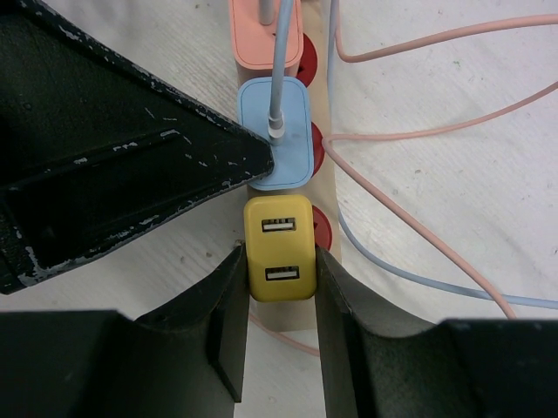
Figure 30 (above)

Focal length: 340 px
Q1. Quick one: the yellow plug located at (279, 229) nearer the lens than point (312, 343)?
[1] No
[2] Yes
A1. 2

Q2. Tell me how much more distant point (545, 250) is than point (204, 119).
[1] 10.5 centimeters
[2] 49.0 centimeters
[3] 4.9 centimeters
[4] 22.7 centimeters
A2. 1

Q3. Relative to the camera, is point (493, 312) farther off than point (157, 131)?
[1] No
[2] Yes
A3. 2

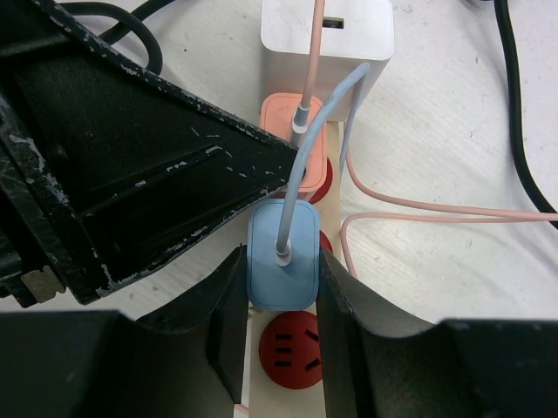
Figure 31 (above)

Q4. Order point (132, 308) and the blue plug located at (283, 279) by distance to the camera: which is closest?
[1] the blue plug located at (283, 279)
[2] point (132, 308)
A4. 1

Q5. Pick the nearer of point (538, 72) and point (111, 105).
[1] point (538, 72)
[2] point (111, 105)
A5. 2

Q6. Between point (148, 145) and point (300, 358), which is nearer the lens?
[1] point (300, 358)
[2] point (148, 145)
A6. 2

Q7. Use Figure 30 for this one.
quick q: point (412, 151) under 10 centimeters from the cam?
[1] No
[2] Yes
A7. 1

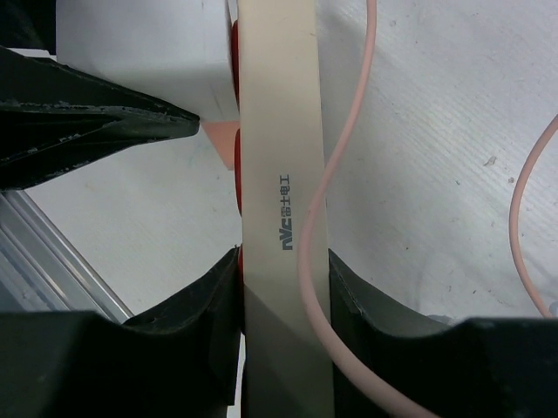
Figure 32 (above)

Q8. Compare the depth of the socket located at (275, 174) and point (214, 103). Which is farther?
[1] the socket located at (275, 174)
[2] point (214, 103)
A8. 2

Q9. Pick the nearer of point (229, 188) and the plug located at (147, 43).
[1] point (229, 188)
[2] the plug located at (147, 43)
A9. 2

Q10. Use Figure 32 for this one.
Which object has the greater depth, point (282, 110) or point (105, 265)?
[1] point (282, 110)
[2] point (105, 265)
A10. 2

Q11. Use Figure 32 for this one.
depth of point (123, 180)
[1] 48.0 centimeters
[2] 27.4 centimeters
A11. 2

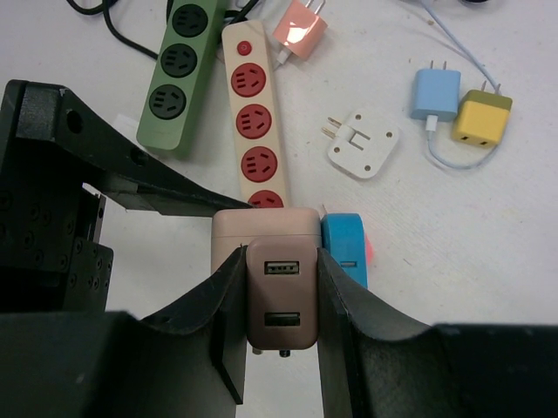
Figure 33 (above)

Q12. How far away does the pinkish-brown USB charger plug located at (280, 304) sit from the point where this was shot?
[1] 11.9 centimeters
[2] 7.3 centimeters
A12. 1

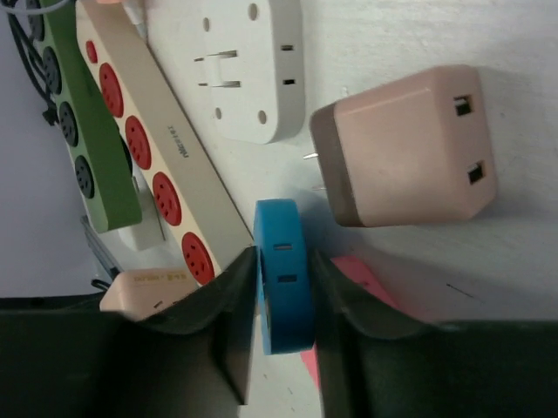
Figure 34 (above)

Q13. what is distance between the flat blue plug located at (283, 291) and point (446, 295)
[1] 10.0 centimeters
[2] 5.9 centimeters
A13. 2

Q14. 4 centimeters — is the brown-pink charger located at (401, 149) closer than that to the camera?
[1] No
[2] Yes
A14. 1

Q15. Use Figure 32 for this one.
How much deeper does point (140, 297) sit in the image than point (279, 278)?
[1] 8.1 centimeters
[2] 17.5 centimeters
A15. 2

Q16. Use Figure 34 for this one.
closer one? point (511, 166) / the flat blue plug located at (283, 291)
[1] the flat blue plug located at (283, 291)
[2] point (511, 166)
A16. 2

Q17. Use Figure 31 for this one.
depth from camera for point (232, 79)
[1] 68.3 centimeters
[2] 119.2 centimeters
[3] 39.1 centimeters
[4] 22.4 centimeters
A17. 4

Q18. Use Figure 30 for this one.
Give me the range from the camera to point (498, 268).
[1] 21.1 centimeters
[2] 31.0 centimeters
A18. 1

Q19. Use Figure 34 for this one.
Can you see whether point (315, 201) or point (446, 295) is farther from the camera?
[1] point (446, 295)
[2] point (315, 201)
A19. 2

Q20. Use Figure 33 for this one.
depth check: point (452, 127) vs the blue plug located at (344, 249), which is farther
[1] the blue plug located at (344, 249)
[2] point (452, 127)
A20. 2

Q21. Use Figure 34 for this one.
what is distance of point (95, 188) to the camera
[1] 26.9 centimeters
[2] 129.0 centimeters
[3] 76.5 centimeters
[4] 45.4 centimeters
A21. 1

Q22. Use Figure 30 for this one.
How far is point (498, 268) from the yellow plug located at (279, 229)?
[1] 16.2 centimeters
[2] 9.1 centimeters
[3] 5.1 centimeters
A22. 1

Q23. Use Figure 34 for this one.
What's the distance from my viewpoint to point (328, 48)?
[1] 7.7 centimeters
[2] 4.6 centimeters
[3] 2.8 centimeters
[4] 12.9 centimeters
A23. 4

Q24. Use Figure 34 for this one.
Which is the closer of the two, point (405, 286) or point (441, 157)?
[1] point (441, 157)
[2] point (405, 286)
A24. 1

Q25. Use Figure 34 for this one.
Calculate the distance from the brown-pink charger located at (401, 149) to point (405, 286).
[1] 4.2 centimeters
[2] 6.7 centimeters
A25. 2

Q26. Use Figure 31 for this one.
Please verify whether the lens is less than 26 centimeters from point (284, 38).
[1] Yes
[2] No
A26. 1

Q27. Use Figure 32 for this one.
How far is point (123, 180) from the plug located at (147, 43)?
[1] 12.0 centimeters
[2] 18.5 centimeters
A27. 2

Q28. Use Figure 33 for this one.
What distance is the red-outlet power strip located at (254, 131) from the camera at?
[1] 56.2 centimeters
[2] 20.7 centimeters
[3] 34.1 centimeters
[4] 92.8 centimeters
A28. 3

